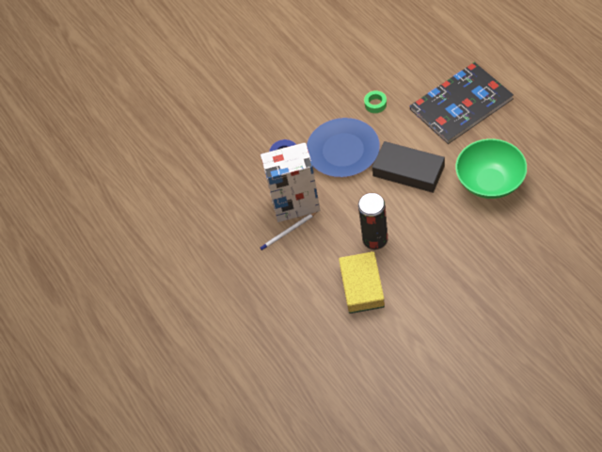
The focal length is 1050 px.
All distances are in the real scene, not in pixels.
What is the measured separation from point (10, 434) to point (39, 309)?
0.891ft

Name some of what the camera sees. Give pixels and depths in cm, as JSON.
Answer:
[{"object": "box", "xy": [291, 182], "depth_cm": 211.2}, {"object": "can", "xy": [372, 221], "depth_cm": 206.1}]

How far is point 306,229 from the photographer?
2.20m

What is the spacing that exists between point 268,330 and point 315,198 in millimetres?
297

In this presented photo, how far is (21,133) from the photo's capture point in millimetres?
2433

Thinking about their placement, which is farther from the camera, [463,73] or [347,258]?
[463,73]

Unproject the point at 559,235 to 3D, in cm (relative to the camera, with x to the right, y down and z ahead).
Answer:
(51.9, 2.0, 212.1)

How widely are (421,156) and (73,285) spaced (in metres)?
0.78

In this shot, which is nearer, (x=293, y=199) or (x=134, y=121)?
(x=293, y=199)

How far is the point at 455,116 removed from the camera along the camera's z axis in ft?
7.54

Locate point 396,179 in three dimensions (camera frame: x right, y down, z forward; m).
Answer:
(0.201, -0.098, 2.225)

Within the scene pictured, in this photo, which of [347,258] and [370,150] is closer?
[347,258]

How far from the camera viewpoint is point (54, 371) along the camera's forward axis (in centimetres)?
208.6

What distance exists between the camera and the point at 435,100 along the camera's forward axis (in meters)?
2.33

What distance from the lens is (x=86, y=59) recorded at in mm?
2536

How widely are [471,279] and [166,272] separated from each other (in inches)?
24.50

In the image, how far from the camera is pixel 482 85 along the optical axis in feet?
7.66

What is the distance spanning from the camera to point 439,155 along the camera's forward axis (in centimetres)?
221.9
